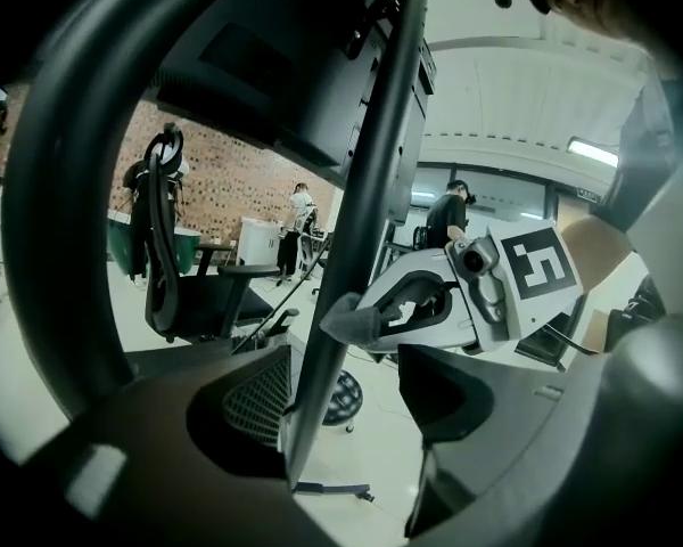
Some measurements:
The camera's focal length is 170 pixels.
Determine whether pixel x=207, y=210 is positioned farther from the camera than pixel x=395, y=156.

Yes

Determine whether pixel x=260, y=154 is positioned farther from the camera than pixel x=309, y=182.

No

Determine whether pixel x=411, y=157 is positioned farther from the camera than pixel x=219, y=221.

No

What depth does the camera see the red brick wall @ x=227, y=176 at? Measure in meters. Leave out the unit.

2.08

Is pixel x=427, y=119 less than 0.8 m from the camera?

No

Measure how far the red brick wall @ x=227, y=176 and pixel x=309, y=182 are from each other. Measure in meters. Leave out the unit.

1.58

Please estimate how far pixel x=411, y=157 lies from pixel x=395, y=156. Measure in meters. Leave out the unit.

0.46

